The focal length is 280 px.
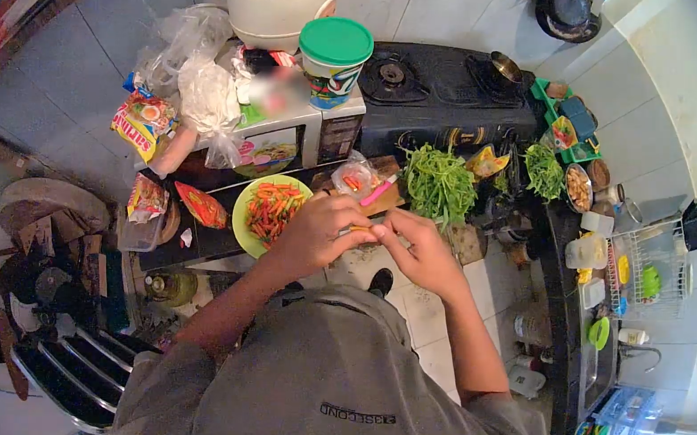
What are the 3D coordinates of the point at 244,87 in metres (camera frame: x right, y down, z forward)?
(-0.197, -0.247, 0.451)

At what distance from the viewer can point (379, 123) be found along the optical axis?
72.7 centimetres

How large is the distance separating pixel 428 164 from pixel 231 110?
486mm

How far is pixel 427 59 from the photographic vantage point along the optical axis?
2.463 ft

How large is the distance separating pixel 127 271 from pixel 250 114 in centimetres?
145.9

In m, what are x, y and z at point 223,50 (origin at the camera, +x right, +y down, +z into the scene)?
(-0.280, -0.375, 0.483)

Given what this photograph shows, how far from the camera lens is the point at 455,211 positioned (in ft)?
2.33

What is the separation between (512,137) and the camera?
81.3 cm

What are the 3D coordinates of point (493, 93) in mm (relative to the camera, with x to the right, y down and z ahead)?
(499, -433, 783)

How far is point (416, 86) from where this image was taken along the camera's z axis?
0.73 metres

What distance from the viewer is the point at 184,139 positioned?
0.41 m

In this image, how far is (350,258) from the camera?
1.48 m

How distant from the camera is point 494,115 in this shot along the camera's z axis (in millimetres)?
782

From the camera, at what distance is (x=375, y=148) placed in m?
0.73

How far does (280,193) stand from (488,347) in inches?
22.22
